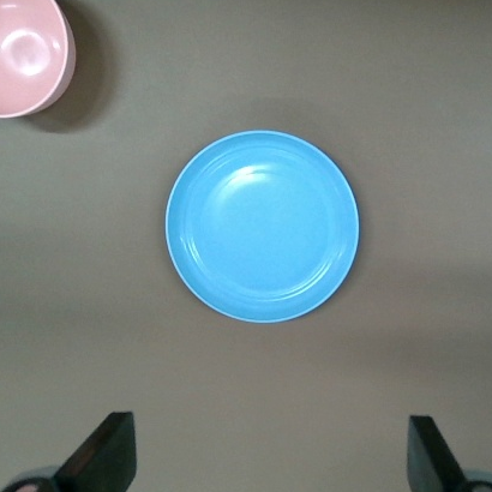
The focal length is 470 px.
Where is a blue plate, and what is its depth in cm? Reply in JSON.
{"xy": [262, 222], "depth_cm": 49.4}
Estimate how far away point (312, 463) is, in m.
0.546
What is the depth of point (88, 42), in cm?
46.9
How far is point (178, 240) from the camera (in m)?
0.487
